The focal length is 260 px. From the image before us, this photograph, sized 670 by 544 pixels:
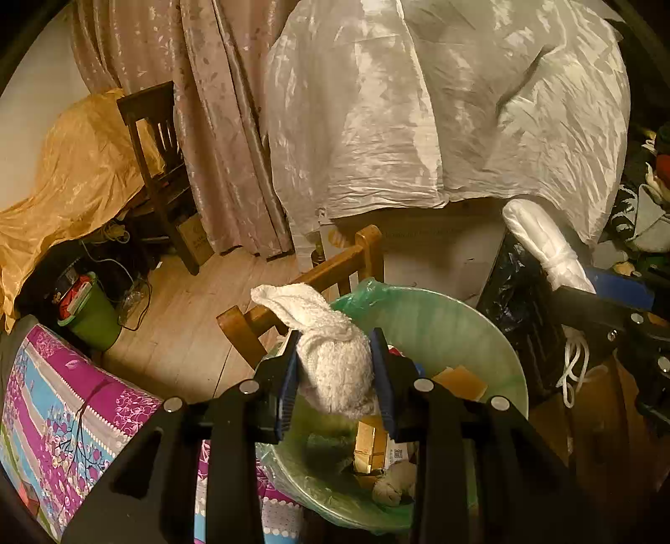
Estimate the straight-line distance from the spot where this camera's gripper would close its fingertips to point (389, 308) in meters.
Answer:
0.18

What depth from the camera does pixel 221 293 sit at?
3.654 feet

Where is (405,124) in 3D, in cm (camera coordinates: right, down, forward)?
(9.8, -21.9, 31.3)

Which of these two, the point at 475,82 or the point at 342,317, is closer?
the point at 342,317

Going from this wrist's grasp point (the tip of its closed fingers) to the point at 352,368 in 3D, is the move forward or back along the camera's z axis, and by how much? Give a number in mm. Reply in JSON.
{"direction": "back", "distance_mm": 28}

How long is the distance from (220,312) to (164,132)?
0.88 m

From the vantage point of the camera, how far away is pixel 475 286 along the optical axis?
730 millimetres

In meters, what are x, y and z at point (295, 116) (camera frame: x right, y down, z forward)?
(-0.117, -0.452, 0.620)

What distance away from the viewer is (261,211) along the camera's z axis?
1.09 m

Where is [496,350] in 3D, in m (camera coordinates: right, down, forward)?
(0.168, 0.078, 0.226)

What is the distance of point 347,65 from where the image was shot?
12.55 inches

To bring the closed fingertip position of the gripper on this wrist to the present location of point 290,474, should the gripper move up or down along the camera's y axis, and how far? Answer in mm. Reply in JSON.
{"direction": "down", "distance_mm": 123}

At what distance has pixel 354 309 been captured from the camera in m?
0.28

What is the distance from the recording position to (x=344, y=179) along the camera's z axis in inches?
16.16

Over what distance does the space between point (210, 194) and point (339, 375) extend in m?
1.23

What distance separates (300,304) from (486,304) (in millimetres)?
704

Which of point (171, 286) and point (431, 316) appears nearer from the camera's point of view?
point (431, 316)

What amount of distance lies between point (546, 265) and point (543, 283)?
63.1 centimetres

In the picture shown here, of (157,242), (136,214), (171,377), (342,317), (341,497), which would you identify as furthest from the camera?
(157,242)

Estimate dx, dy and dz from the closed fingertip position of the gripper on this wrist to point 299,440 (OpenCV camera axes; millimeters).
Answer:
(-37, 126, 83)

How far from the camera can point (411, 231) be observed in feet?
1.99

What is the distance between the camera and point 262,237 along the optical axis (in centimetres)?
116.5

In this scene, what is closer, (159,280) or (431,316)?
(431,316)

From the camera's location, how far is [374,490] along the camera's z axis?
193 millimetres

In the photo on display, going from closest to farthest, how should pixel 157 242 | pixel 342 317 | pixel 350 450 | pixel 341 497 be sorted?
pixel 342 317
pixel 341 497
pixel 350 450
pixel 157 242

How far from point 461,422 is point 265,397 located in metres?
0.06

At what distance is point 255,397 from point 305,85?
25.69 inches
